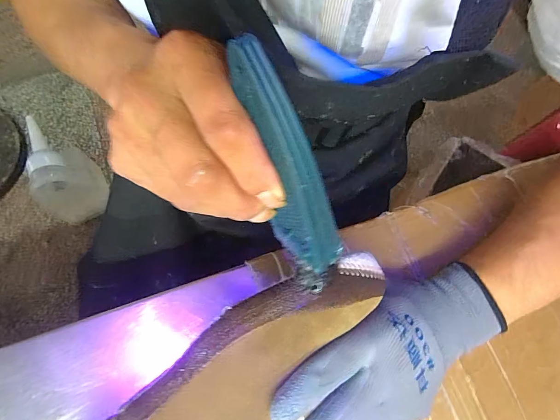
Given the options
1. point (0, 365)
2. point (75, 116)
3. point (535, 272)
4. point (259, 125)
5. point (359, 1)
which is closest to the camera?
point (259, 125)

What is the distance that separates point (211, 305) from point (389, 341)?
159 millimetres

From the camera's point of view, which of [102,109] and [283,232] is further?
[102,109]

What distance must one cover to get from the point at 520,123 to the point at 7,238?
166.2cm

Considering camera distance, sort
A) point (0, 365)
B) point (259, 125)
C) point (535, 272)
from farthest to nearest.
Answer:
1. point (0, 365)
2. point (535, 272)
3. point (259, 125)

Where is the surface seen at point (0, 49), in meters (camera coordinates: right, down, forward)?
(-0.960, -0.550, 1.101)

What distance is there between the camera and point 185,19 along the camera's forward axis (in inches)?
8.34

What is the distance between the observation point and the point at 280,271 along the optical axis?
0.991 feet

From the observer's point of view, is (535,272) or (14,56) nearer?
(535,272)

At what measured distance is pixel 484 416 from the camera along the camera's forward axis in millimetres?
270

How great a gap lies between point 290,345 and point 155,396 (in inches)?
3.46

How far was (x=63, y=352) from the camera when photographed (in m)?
0.278

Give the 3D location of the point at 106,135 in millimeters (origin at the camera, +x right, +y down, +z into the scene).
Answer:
(-590, -252, 1086)

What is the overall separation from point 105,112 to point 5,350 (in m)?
1.012

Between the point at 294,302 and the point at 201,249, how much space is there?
28.3 cm

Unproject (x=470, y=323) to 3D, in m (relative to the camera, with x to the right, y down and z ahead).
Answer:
(0.149, 0.089, 0.250)

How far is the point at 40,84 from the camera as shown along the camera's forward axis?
108.8cm

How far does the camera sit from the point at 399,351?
8.40 inches

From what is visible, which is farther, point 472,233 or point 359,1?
point 472,233

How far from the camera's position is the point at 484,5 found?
0.144 metres

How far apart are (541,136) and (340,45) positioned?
85.3 centimetres

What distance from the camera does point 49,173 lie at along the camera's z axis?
0.797 metres

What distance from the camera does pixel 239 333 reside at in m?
0.185
